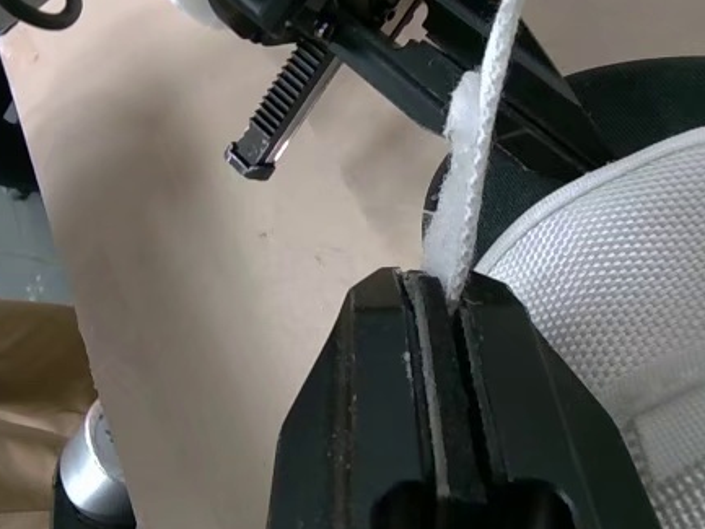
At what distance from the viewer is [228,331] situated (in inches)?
8.34

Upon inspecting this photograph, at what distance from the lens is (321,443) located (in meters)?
0.063

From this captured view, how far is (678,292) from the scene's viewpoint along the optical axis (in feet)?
0.315

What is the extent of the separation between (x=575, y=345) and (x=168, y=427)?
0.500ft

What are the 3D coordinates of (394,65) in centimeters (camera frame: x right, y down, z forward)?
(0.9, -4.4, 13.8)

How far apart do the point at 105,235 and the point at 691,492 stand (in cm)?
23.8

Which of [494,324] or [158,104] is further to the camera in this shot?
[158,104]

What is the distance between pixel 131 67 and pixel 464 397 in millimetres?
274

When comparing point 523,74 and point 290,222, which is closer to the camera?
point 523,74

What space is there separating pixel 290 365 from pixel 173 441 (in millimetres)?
50

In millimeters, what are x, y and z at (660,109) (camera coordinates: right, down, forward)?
(67, -34, 136)

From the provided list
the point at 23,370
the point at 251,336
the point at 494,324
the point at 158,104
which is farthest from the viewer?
the point at 23,370

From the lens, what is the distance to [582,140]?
0.135m

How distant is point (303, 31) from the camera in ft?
0.476

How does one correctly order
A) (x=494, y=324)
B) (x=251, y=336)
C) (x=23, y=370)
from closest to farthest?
(x=494, y=324) → (x=251, y=336) → (x=23, y=370)

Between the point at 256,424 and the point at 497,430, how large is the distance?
0.472 ft

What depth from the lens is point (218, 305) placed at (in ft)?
0.714

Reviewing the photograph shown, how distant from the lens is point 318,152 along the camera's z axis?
21.4 centimetres

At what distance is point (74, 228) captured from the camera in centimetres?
27.8

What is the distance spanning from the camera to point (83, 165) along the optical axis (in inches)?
11.39

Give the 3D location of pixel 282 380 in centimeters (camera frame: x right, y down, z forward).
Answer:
(-2.1, 3.4, 19.5)

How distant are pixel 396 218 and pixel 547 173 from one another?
2.27 inches

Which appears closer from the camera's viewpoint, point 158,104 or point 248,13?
point 248,13
